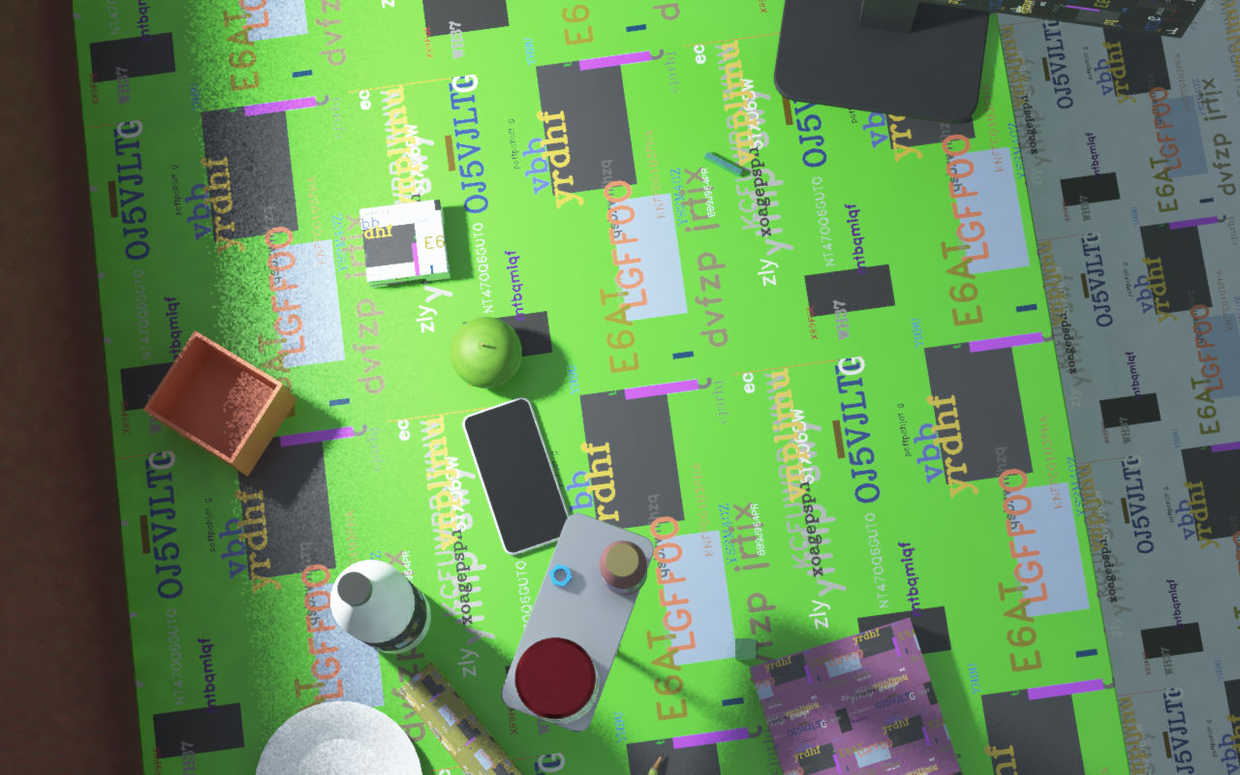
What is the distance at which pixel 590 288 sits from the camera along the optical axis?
7.762ft

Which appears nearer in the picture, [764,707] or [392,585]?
[392,585]

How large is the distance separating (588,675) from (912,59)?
2.595 ft

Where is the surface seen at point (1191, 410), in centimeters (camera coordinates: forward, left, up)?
(326.9, -83.6, -3.3)

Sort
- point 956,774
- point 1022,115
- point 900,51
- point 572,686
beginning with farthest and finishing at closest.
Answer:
point 1022,115 → point 900,51 → point 956,774 → point 572,686

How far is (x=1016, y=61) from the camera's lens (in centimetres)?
337.5

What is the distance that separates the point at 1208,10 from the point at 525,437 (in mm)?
1575

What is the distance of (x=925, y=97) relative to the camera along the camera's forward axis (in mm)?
2386

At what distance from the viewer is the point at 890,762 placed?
224.2cm

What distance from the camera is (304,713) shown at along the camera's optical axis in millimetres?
2269

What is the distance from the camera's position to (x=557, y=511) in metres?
2.314

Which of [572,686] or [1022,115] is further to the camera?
[1022,115]

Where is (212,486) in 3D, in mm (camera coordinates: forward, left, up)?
(2335, 426, -104)

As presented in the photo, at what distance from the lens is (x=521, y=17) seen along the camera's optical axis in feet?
7.953

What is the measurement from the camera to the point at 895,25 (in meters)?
2.383

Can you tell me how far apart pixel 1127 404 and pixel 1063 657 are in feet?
3.486

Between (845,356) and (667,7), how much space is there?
430 millimetres
